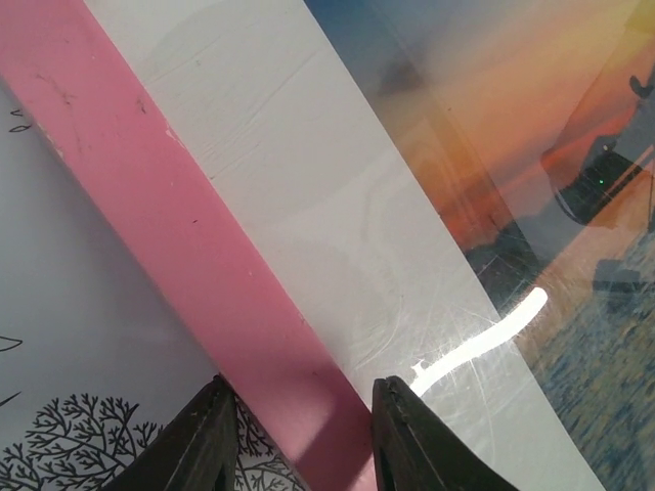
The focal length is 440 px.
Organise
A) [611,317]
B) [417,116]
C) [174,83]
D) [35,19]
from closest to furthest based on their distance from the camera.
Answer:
1. [35,19]
2. [174,83]
3. [417,116]
4. [611,317]

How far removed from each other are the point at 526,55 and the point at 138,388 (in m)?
0.151

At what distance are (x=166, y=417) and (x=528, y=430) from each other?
100 mm

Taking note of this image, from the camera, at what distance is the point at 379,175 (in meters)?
0.121

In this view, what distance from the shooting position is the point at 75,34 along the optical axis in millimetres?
85

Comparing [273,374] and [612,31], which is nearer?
[273,374]

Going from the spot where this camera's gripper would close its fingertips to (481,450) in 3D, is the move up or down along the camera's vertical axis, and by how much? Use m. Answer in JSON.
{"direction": "down", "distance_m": 0.021}

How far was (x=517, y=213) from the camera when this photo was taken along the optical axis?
5.40 inches

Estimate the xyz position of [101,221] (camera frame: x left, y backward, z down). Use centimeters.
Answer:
(5.0, -9.5, -0.5)

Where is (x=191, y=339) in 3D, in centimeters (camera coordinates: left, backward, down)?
(3.2, -10.1, 2.2)

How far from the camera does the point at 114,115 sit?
3.38 inches

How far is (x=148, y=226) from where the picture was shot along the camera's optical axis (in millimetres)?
86

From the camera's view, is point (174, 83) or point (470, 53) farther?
point (470, 53)

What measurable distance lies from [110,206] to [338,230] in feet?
0.179

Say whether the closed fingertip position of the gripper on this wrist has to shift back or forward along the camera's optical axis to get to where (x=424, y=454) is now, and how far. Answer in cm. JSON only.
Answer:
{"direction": "back", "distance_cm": 3.3}

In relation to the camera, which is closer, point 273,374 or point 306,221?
point 273,374

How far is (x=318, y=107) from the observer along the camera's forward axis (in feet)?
0.390

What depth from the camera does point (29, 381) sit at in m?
0.087

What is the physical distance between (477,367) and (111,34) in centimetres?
12.6

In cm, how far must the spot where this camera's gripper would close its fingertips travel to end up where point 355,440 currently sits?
1.4

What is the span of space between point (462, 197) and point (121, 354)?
0.098 meters

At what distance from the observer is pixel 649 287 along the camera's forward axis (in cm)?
15.8

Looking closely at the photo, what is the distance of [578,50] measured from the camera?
6.16 inches

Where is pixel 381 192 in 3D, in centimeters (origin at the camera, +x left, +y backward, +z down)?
(-1.4, -12.0, -1.4)

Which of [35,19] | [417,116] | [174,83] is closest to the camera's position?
[35,19]

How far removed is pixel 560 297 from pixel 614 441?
50 mm

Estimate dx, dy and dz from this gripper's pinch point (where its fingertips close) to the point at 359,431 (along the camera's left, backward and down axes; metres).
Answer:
(-0.012, -0.002, 0.006)
